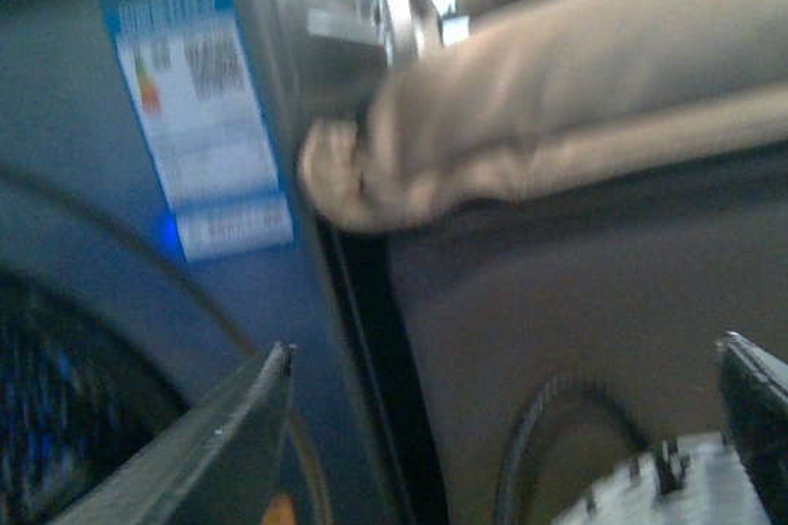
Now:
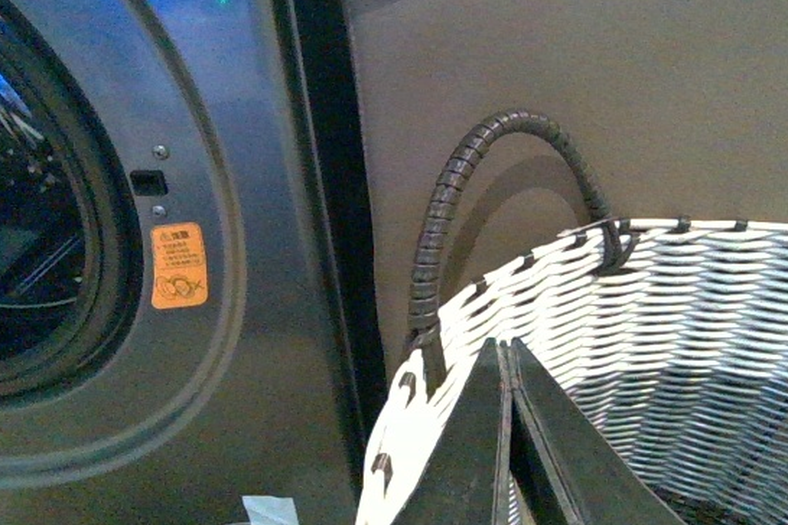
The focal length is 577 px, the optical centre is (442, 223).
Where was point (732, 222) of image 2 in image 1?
hidden
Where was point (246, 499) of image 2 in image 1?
out of view
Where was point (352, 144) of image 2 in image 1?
[417, 410]
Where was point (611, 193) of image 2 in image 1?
[654, 422]
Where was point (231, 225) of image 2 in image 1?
[319, 501]
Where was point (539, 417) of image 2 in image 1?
on the gripper
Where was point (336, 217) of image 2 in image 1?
[410, 475]
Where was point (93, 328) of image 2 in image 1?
out of view
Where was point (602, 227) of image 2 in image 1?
[653, 459]
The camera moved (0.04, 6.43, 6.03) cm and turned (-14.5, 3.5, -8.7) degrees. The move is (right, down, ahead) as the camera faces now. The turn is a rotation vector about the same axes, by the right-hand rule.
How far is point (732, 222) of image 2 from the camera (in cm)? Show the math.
Match in image 1: hidden, so can't triangulate
Depth ≈ 32.7 cm
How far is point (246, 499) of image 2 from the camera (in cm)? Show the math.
Match in image 1: out of view, so can't triangulate
Depth ≈ 44.6 cm
